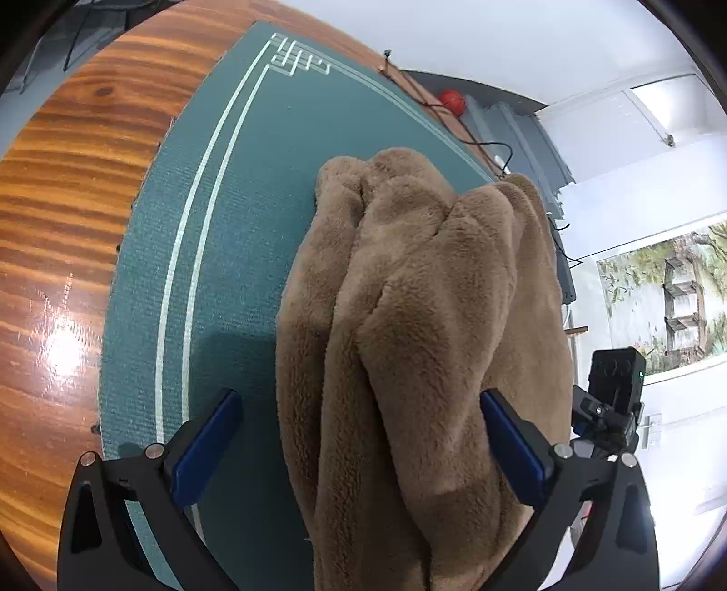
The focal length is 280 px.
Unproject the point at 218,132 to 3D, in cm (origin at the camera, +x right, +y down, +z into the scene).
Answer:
(-8.9, -11.2, 13.6)

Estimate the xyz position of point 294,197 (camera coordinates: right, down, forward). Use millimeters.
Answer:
(-40, -70, 163)

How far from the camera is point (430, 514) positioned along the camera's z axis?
7.6 cm

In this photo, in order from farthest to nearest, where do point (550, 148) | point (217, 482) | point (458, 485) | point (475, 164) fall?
point (550, 148) → point (475, 164) → point (217, 482) → point (458, 485)

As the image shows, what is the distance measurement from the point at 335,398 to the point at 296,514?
0.302 ft

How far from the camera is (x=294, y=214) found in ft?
0.53

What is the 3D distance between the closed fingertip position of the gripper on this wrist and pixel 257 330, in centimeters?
5.5

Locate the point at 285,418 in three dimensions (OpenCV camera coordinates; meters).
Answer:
(-0.027, 0.041, 0.097)

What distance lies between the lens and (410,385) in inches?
3.14

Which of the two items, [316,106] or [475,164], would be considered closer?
[316,106]

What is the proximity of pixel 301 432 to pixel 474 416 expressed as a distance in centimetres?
6.4

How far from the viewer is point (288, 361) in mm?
98

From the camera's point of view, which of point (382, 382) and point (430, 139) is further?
point (430, 139)

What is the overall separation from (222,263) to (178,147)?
81 mm

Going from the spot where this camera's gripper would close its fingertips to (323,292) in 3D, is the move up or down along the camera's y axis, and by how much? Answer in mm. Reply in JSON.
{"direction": "up", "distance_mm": 41}

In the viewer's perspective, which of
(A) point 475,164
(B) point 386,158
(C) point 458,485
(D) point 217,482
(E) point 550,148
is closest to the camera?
(C) point 458,485

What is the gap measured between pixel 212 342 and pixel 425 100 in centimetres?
47.4

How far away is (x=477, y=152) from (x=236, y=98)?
1.519ft

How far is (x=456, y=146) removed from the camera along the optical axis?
0.37 metres

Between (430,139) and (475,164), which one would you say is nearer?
(430,139)

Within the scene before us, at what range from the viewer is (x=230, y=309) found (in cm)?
12.6

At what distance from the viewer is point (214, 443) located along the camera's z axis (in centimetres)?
8.0

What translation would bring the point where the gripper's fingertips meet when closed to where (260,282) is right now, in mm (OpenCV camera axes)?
(-50, -48, 8)

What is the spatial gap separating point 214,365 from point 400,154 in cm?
13.5

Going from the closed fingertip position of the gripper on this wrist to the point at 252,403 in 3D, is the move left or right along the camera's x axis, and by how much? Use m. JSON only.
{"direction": "left", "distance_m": 0.050}

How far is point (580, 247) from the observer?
4.152ft

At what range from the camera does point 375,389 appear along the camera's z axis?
83 millimetres
